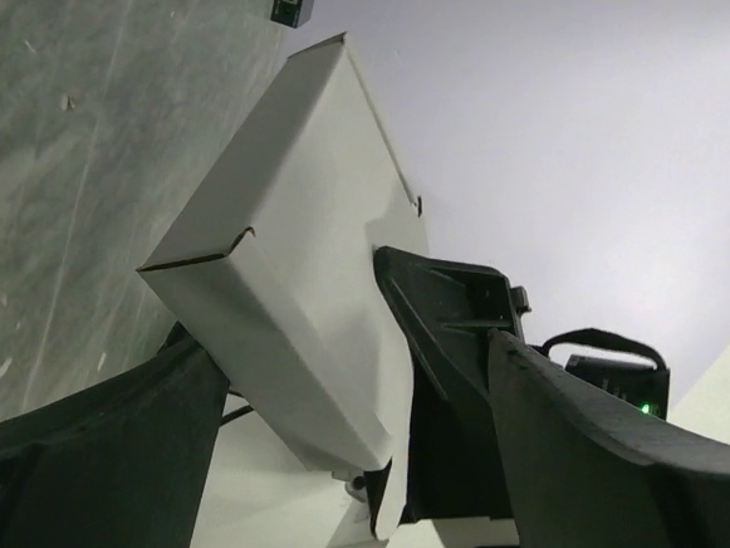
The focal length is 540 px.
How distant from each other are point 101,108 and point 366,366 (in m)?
0.147

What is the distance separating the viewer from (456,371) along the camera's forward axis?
197 millimetres

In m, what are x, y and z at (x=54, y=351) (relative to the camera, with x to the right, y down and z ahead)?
(-0.132, 0.033, 0.233)

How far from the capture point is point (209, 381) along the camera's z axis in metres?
0.130

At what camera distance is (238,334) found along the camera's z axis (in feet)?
0.400

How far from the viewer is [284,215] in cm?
12.6

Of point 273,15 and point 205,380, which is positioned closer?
point 205,380

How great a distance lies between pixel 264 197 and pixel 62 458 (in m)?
0.065

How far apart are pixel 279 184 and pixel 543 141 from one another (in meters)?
0.670

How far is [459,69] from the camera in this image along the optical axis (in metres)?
0.684

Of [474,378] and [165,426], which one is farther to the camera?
[474,378]

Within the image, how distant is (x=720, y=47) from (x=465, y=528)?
2.349 ft

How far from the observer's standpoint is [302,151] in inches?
5.53

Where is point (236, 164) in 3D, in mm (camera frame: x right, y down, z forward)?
(-32, -28, 137)

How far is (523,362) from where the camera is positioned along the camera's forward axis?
112mm

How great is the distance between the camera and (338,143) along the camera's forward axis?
16.7 centimetres

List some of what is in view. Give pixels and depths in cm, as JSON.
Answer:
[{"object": "box", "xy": [289, 245], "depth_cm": 12.5}]

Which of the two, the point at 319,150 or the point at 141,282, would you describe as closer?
the point at 319,150
